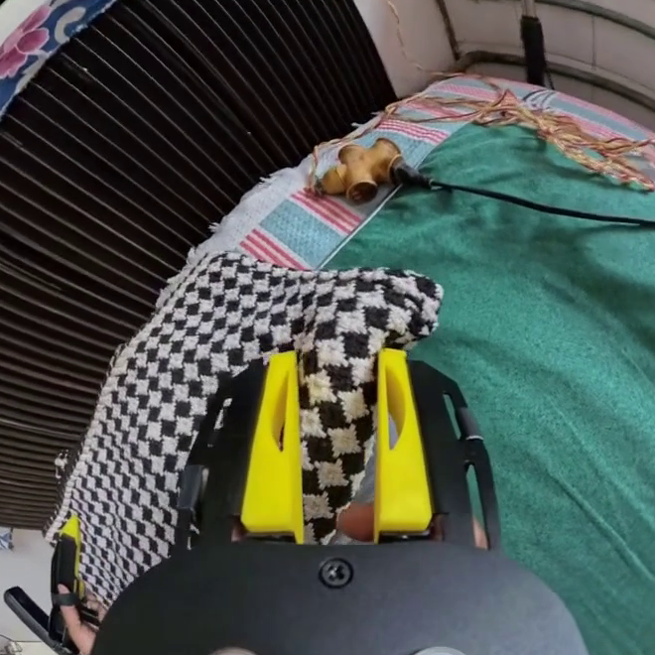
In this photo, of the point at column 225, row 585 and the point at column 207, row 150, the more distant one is the point at column 207, row 150.
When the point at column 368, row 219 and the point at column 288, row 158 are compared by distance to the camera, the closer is the point at column 368, row 219.
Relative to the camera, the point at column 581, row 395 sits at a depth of 160 millimetres.
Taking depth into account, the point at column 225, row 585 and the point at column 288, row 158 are 546 millimetres apart.
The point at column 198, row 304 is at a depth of 298 millimetres.
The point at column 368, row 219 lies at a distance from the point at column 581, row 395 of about 294 millimetres.
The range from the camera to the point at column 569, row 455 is 147 millimetres.
